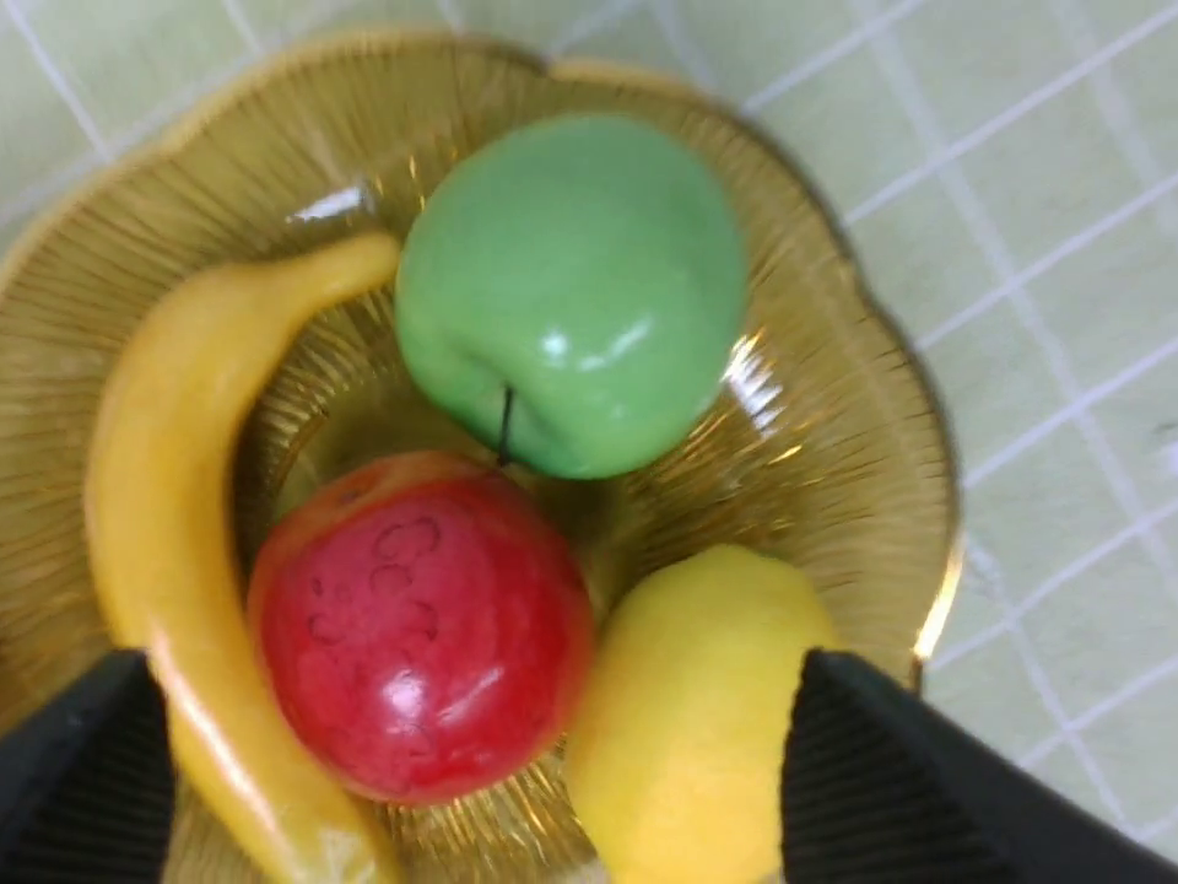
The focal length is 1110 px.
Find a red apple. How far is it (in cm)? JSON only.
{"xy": [421, 628], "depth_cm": 22.0}
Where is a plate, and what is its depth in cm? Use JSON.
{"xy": [34, 306], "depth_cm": 25.8}
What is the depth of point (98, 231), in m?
0.259
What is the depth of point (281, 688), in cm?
23.6
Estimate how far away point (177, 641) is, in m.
0.241
